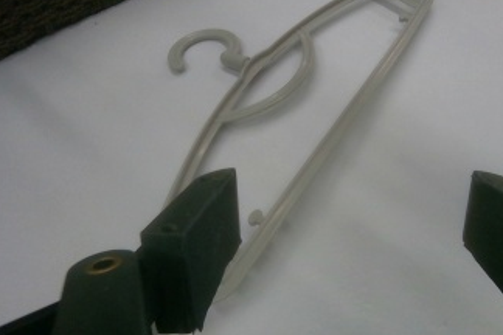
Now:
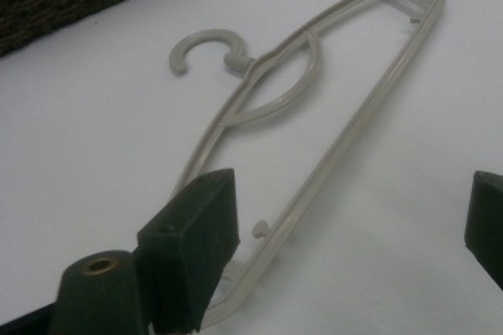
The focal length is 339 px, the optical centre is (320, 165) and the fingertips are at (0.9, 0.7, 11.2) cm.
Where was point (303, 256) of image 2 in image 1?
[295, 242]
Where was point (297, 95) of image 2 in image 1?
[291, 91]
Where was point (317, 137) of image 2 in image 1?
[310, 131]
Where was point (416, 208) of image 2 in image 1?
[408, 200]
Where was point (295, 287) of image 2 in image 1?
[288, 271]
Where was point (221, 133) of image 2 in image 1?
[218, 129]
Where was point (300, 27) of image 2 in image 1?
[293, 26]
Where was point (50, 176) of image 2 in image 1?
[53, 171]
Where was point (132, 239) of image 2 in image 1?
[135, 238]
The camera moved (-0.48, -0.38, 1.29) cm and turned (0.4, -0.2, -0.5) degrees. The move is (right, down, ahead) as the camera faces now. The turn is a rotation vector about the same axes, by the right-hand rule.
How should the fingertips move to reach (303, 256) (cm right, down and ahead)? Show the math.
In image 1: (295, 242)
Lens distortion: small
With the camera's turn undone = (295, 242) rotated by (-0.4, 0.2, 0.5) degrees = (295, 244)
Parallax in y = 244 - 256 = -12 px
Pixels from centre = 244 - 165 = 79 px
Depth = (focal length * move down - pixels from centre * move ahead) / parallax = (339 * (-0.38) - 79 * 1.29) / (-12) = (-128.82 - 101.91) / (-12) = -230.73 / (-12) = 19.2 cm
Right of the camera = (x - centre x) * depth / focal length = (303 - 320) * 19.2 / 339 = -1.0 cm
Down from the camera = (y - centre y) * depth / focal length = (256 - 165) * 19.2 / 339 = 5.2 cm
From the fingertips = (right, down, depth) - fingertips = (-1.0, 5.2, 19.2) - (0.9, 0.7, 11.2) = (-1.9, 4.5, 8.0) cm
Between the fingers? no
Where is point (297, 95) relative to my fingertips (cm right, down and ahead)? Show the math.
In image 1: (291, 91)
Lens distortion: small
With the camera's turn undone = (291, 91) rotated by (-0.4, 0.2, 0.5) degrees = (293, 93)
Parallax in x = 293 - 297 = -4 px, too small to triangulate
Depth: about 25.2 cm
Right of the camera = (x - centre x) * depth / focal length = (297 - 320) * 25.2 / 339 = -1.7 cm
Down from the camera = (y - centre y) * depth / focal length = (95 - 165) * 25.2 / 339 = -5.2 cm
From the fingertips = (right, down, depth) - fingertips = (-1.7, -5.2, 25.2) - (0.9, 0.7, 11.2) = (-2.6, -5.9, 14.0) cm
Between the fingers? no
